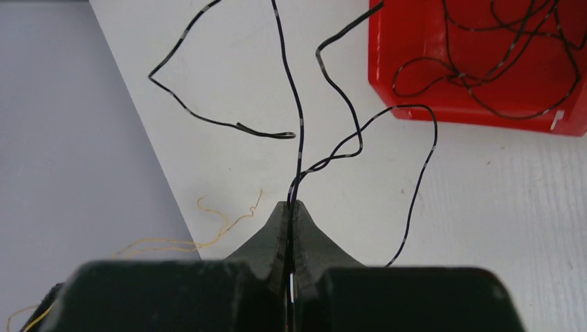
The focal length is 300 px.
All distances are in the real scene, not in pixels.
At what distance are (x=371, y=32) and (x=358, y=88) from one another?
0.10 meters

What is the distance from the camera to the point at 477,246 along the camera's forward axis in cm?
28.4

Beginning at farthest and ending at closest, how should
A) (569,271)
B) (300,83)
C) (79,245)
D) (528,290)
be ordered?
(79,245), (300,83), (528,290), (569,271)

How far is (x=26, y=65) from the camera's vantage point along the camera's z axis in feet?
1.98

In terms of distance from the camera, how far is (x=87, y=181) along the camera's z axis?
67.0cm

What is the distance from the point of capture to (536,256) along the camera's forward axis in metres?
0.25

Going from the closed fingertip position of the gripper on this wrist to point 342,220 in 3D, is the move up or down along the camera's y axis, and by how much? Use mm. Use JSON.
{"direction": "down", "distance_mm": 50}

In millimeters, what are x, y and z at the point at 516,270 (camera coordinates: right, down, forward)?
(202, 93, 268)

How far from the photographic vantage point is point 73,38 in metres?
0.66

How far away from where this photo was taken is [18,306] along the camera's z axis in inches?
22.74

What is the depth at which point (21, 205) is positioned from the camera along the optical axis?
588mm

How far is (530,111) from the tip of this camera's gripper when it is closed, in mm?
166

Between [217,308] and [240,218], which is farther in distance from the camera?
[240,218]

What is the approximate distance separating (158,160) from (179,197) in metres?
0.10

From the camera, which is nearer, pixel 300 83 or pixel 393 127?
pixel 393 127

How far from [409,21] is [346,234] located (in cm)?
26.2

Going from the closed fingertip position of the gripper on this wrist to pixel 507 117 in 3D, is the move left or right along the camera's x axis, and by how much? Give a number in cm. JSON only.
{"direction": "right", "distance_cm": 14.3}

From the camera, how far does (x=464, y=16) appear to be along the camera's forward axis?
0.712 feet

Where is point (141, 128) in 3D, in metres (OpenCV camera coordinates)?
(-0.391, -0.102, 0.762)

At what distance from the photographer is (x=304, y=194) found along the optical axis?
417mm

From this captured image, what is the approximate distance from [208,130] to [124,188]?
1.181 ft

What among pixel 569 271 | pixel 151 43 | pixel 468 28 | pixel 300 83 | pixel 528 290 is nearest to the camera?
pixel 468 28

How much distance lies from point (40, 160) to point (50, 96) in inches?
5.39

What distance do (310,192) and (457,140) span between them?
0.20 metres

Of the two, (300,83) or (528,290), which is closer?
(528,290)

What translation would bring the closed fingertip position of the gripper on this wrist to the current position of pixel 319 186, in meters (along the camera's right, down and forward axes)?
(0.035, 0.005, 0.243)

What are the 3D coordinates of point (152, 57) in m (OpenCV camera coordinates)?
(-0.260, -0.206, 0.547)
